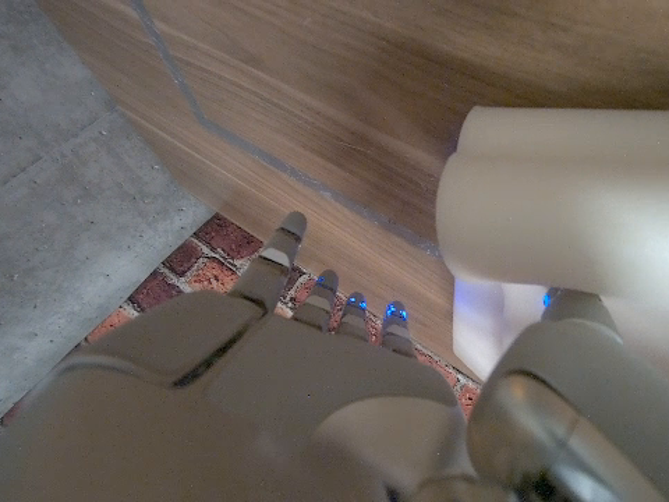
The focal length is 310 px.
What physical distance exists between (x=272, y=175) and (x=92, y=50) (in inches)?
9.55

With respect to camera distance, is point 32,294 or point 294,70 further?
point 32,294

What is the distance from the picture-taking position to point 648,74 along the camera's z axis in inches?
3.53

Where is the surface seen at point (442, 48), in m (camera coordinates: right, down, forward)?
(0.047, -0.081, 0.132)

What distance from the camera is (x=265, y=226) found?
0.50 meters

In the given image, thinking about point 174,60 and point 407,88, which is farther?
point 174,60

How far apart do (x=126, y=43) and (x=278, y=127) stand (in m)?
0.18

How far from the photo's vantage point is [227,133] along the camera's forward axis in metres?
0.34

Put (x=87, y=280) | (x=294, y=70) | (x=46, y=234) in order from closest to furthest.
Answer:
(x=294, y=70)
(x=46, y=234)
(x=87, y=280)

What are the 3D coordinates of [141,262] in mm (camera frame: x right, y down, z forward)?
(-337, 21, 619)

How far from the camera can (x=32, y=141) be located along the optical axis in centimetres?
45.6

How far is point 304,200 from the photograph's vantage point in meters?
0.34

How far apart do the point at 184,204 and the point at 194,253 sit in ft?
0.42

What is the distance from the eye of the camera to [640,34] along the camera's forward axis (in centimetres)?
8.5

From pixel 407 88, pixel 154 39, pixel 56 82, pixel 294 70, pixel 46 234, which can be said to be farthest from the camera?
pixel 46 234

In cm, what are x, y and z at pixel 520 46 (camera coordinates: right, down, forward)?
(7.1, -7.2, 11.1)

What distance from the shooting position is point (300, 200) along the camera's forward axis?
0.35 meters

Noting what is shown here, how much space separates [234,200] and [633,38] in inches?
18.67

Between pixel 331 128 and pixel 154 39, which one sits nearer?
pixel 331 128

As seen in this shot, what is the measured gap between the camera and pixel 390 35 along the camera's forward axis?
0.473 ft

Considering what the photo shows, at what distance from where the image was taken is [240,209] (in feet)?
1.69

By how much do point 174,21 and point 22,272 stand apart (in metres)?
0.46

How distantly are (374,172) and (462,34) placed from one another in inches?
4.33
